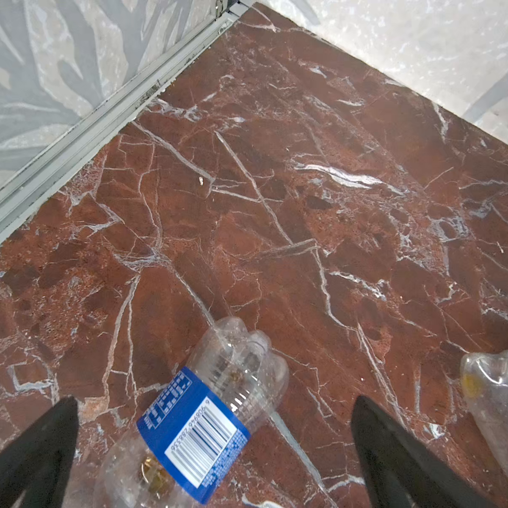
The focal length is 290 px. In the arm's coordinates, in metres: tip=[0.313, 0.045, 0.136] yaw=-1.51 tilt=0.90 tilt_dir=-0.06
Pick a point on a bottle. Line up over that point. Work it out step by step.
Bottle: at (216, 403)
Spot straight below the gripper: (192, 407)
Error right in the picture ≈ 0.013 m
Error up in the picture ≈ 0.002 m
Picture right, in the arm's axes = (cos(yaw), sin(yaw)) = (cos(-1.51), sin(-1.51)) = (0.061, -0.998)
Picture up, in the arm's axes = (-sin(yaw), cos(yaw)) = (0.998, 0.061)
Move = error right × picture right + error up × picture up = 0.013 × (0.061, -0.998) + 0.002 × (0.998, 0.061) = (0.003, -0.013) m
Goal = tip + move = (0.313, 0.045) + (0.003, -0.013) = (0.316, 0.032) m
Length of the move = √(0.003² + (-0.013)²) = 0.013 m
Lined up already (within 0.02 m)? 0.013 < 0.02, so yes
